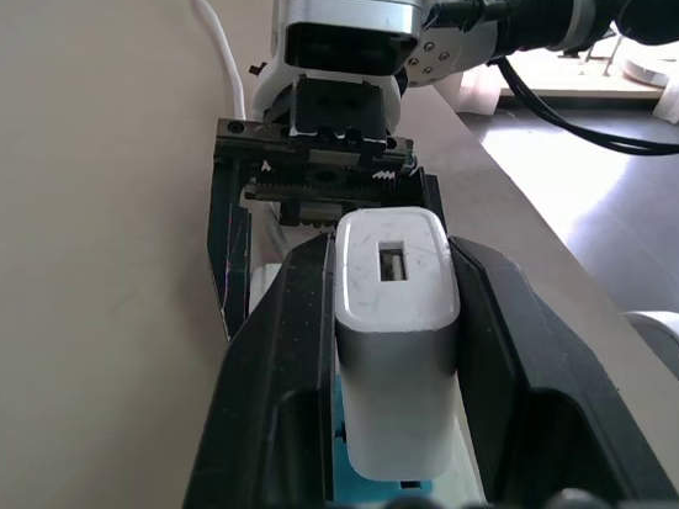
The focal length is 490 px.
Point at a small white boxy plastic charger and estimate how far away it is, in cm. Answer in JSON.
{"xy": [394, 284], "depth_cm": 8.6}
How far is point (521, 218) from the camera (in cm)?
26.1
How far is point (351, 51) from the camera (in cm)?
15.4
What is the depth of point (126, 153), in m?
0.289
